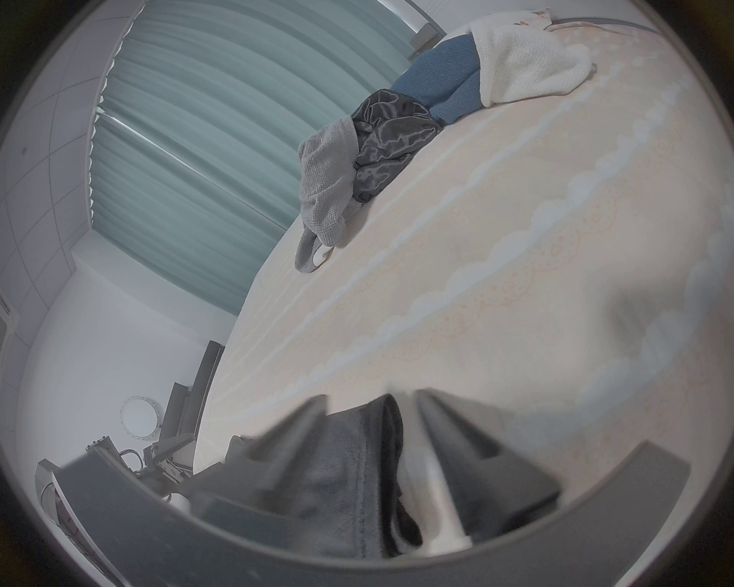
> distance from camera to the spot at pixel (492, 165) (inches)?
Roughly 4.7 in.
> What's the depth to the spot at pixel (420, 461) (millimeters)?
It's about 70 mm away.
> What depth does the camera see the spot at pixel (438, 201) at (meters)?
The camera is 0.149 m from the spot at pixel (438, 201).
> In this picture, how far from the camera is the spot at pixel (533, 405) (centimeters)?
5.2 cm from the camera.
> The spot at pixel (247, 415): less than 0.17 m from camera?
No.
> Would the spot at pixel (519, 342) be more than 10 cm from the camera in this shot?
No.
